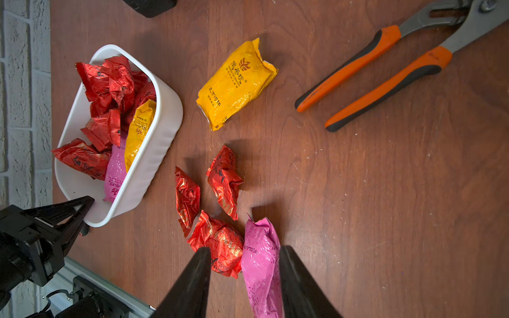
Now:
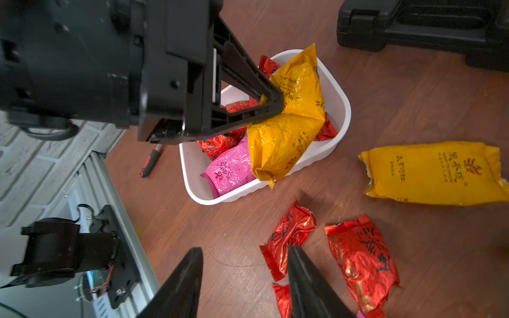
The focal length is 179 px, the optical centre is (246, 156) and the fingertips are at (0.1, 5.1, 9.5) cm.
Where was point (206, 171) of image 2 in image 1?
[107, 195]
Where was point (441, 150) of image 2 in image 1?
[227, 65]
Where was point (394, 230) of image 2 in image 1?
[244, 142]
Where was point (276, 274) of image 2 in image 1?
[186, 232]
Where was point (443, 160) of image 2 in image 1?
[230, 72]
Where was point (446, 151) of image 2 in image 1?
[229, 63]
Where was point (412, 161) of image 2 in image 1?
[216, 86]
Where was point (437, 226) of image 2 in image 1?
[262, 119]
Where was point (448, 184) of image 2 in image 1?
[238, 88]
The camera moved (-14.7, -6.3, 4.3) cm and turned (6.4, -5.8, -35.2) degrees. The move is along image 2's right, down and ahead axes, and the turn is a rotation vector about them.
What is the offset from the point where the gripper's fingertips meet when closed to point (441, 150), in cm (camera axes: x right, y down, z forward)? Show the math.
In image 1: (227, 65)
Lens distortion: small
With the camera's turn undone = (227, 65) rotated by (-6.4, 5.8, 35.2) degrees = (292, 98)
Shift in x = 292 - 441 = -149 px
Pixels from centre = 292 - 246 = 46 px
Depth = (focal length * move right - pixels from centre * move ahead) / shift = (179 * (-14.7) - 46 * 4.3) / (-149) = (-2631.3 - 197.8) / (-149) = -2829.1 / (-149) = 19.0 cm
Right of the camera = (x - centre x) * depth / focal length = (441 - 246) * 19.0 / 179 = 20.7 cm
Down from the camera = (y - centre y) * depth / focal length = (150 - 156) * 19.0 / 179 = -0.6 cm
From the fingertips = (right, down, depth) - fingertips = (20.7, -0.6, 19.0) - (0.1, 5.1, 9.5) = (20.6, -5.7, 9.5) cm
Is that point where the fingertips would close? no
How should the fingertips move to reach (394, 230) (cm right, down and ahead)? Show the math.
In image 1: (244, 142)
Lens distortion: small
With the camera's turn undone = (244, 142) rotated by (-6.4, 5.8, 35.2) degrees = (264, 168)
Shift in x = 264 - 394 = -130 px
Pixels from centre = 264 - 246 = 18 px
Depth = (focal length * move right - pixels from centre * move ahead) / shift = (179 * (-14.7) - 18 * 4.3) / (-130) = (-2631.3 - 77.4) / (-130) = -2708.7 / (-130) = 20.8 cm
Right of the camera: about 17.2 cm
Down from the camera: about 8.0 cm
From the fingertips = (right, down, depth) - fingertips = (17.2, 8.0, 20.8) - (0.1, 5.1, 9.5) = (17.1, 2.9, 11.3) cm
Is that point where the fingertips would close? no
